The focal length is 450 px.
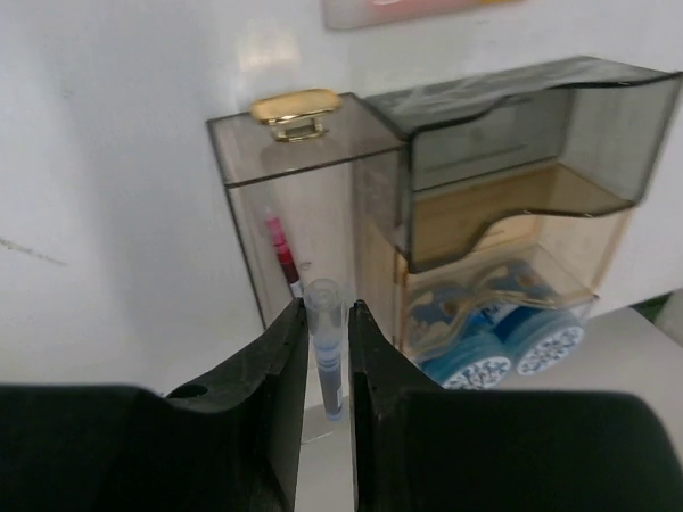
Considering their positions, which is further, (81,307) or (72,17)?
(81,307)

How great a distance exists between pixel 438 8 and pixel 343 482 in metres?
0.38

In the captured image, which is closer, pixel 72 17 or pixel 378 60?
pixel 72 17

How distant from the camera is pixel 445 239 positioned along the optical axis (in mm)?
252

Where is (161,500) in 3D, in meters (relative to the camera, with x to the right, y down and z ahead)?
(-0.016, 0.022, 0.040)

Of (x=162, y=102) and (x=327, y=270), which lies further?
(x=327, y=270)

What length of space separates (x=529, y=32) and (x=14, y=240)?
0.30 meters

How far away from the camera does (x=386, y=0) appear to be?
0.655ft

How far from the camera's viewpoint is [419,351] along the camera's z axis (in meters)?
0.31

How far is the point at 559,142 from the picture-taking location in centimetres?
30.3

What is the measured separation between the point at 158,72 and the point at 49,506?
20.5 centimetres

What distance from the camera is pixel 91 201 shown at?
22.4 centimetres

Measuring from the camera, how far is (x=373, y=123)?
205 mm

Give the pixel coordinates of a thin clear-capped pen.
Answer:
(330, 373)

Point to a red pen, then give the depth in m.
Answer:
(279,252), 0.276 m

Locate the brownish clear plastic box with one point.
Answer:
(302, 197)

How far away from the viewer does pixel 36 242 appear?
0.23m

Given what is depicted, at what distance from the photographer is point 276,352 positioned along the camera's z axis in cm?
9.7

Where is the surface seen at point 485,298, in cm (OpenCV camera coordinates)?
(10.6, 3.1, 32.8)

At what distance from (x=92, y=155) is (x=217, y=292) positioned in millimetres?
112
